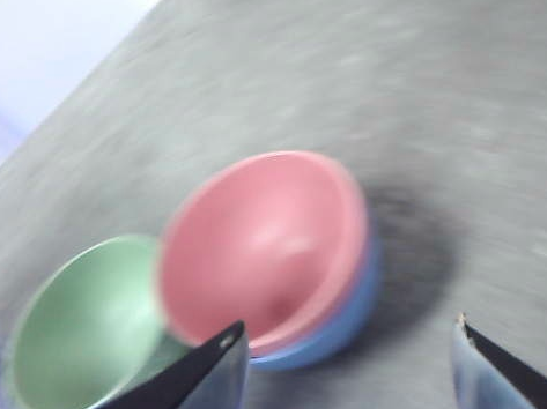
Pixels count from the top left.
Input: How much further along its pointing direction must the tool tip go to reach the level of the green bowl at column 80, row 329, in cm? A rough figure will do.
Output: 26 centimeters
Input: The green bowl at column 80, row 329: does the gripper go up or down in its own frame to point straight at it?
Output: Down
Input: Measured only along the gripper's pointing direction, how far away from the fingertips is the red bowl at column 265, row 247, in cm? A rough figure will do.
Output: 27 centimeters
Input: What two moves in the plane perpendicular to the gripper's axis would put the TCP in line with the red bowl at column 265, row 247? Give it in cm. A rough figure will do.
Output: Left: 7 centimeters, down: 9 centimeters
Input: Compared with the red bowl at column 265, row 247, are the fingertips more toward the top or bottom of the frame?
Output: Bottom
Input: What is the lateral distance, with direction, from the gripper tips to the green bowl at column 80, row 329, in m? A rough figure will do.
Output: Left: 0.22 meters
